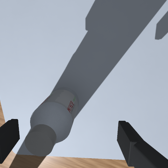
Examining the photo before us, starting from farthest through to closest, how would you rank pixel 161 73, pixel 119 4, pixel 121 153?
pixel 121 153
pixel 161 73
pixel 119 4

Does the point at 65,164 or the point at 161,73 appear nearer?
the point at 161,73

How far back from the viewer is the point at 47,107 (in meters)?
0.156

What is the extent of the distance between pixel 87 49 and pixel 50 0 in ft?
0.301

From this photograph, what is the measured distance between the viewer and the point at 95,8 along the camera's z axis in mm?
196

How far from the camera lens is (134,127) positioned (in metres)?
0.242

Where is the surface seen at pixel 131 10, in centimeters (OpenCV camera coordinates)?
(6.8, -10.6, 19.3)

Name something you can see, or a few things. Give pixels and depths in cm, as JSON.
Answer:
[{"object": "bottle", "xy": [52, 121], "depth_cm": 14.5}]

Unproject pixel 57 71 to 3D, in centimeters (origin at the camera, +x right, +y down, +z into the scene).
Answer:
(-4.7, -2.2, 22.7)

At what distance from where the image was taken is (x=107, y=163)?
0.268m

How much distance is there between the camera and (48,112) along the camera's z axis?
0.151 meters

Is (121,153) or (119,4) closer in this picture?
(119,4)

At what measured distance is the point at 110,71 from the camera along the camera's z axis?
21.9 cm

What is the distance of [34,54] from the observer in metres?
0.223

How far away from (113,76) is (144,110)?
80 mm

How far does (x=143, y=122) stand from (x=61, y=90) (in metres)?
0.155

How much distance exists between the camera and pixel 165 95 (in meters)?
0.221

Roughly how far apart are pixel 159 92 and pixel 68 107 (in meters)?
0.151
